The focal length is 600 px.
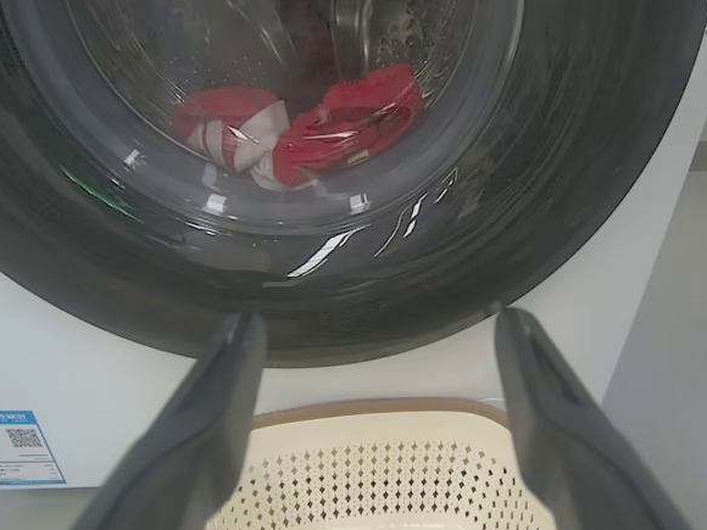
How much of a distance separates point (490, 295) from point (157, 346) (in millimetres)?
244

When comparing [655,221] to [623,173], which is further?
[655,221]

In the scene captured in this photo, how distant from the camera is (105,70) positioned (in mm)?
455

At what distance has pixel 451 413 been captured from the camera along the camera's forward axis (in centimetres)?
53.0

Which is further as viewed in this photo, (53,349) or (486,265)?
(53,349)

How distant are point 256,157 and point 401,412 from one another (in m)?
0.255

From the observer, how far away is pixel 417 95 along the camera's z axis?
0.450m

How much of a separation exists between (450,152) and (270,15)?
0.168 m

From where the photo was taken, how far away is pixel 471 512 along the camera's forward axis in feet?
1.870

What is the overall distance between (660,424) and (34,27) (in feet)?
2.434

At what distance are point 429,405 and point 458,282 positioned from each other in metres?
0.176

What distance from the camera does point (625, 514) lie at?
6.2 cm

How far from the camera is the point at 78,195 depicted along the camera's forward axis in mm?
388

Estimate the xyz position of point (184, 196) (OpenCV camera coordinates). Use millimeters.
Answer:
(-121, -49, 436)

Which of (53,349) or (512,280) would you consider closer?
(512,280)

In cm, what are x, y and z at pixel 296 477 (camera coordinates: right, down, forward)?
(-5.2, 19.9, 55.2)

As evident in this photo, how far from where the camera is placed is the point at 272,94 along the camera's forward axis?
48.3cm

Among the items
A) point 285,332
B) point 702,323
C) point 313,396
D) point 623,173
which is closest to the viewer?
point 623,173

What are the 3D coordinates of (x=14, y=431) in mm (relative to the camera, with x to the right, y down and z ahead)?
(-307, 152, 543)

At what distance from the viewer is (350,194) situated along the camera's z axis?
0.445 meters

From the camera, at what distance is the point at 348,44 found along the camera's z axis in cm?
45.3

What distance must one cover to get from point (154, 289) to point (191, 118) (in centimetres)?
15.7

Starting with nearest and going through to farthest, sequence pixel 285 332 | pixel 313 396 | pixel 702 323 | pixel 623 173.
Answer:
pixel 623 173, pixel 285 332, pixel 313 396, pixel 702 323
